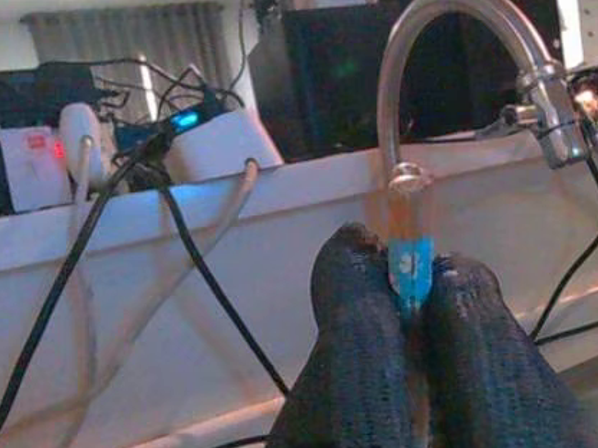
Which of the two, the spot at [357, 341] or the spot at [246, 155], is further from the camera? the spot at [246, 155]
In terms of distance from the camera, does the spot at [68, 174] exceed the spot at [516, 359]? Yes or no? yes
I'd like the distance from the camera to the spot at [82, 445]. In centimeters, please. 45.6 cm
The spot at [393, 137] to the spot at [371, 154], how far, in centimeters? 3.6 cm
What's the depth to the spot at [393, 137], in centimeters? 46.4 cm
